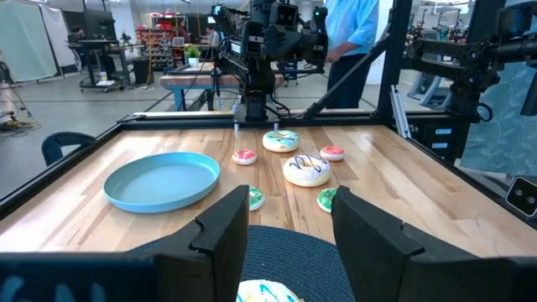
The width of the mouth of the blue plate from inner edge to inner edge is 18 centimeters.
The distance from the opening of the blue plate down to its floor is 2 centimeters.
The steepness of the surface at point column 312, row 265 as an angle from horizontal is 2 deg.
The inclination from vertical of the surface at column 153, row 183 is 89 deg.
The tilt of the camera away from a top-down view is 66 deg.
